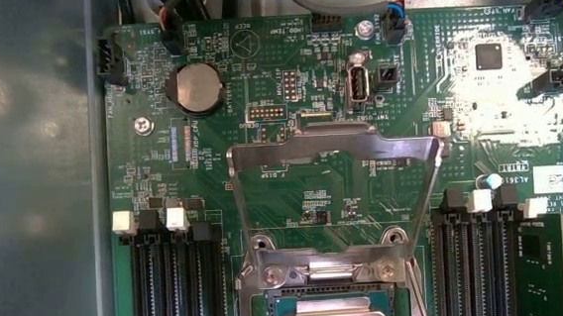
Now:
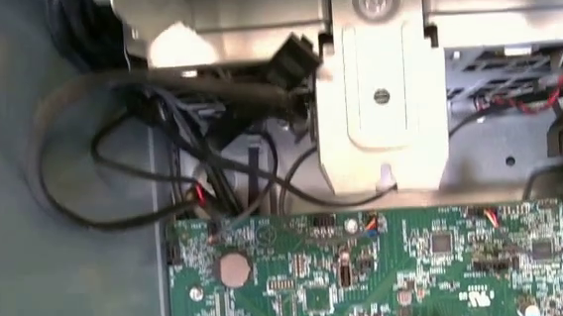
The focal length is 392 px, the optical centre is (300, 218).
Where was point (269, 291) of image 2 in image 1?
[248, 122]
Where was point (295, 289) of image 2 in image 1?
[286, 119]
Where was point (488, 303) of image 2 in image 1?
[554, 140]
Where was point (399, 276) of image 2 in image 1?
[432, 102]
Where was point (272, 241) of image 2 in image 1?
[253, 52]
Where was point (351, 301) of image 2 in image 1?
hidden
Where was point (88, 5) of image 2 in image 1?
out of view
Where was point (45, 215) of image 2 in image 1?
out of view
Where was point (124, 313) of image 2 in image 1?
[9, 77]
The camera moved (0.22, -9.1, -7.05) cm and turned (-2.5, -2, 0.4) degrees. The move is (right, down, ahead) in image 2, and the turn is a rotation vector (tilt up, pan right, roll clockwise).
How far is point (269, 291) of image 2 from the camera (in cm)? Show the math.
In image 1: (248, 122)
Lens distortion: small
With the camera's turn undone = (248, 122) rotated by (2.5, 2, -0.4) degrees = (261, 104)
Disparity in y = 104 - 291 = -187 px
Pixels from centre = 104 - 218 = -114 px
Depth = (focal length · move down - pixels from centre · move ahead) / disparity = (392 · (-9.1) - (-114) · (-7.05)) / (-187) = (-3567.2 - 803.7) / (-187) = -4370.9 / (-187) = 23.4 cm
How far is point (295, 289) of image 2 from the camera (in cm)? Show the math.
In image 1: (286, 119)
Lens distortion: small
With the camera's turn undone = (286, 119) rotated by (2.5, 2, -0.4) degrees = (299, 101)
Disparity in y = 101 - 289 = -188 px
Pixels from centre = 101 - 218 = -117 px
Depth = (focal length · move down - pixels from centre · move ahead) / disparity = (392 · (-9.1) - (-117) · (-7.05)) / (-188) = (-3567.2 - 824.85) / (-188) = -4392.05 / (-188) = 23.4 cm
